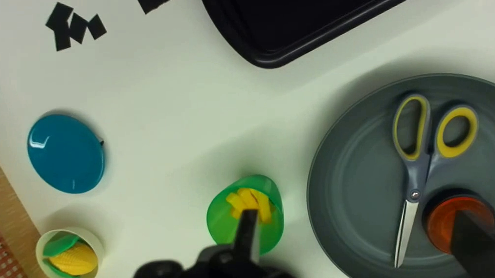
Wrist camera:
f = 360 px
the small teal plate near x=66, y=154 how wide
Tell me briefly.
Probably around 9.7 cm.
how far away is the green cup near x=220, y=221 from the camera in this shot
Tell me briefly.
The green cup near x=220, y=221 sits about 35.2 cm away.
